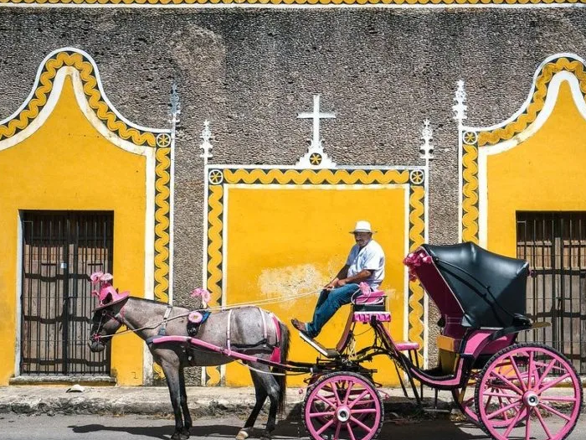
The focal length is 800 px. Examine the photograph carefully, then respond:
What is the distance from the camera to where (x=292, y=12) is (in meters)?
9.41

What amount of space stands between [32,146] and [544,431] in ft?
20.9

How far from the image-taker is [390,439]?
7402 millimetres

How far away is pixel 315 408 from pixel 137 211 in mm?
3550

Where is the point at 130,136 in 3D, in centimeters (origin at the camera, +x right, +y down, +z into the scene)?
(-188, -97, 937)

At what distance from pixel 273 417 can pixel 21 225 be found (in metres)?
4.07

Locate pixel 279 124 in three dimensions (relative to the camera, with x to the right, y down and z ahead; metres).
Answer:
(-0.16, -1.11, 9.36)

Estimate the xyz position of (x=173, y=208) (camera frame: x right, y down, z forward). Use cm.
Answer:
(-137, -13, 930)

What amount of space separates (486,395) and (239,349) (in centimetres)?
221

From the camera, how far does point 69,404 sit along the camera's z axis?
8440mm

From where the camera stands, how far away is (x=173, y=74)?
9.41 m

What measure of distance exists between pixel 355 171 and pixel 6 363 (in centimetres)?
456

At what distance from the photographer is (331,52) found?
9382 millimetres

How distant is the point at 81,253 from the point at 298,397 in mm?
3054

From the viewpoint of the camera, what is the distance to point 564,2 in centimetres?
931

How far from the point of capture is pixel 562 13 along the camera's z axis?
9.32 m

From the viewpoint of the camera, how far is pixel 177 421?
23.5ft

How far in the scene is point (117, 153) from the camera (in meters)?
9.36
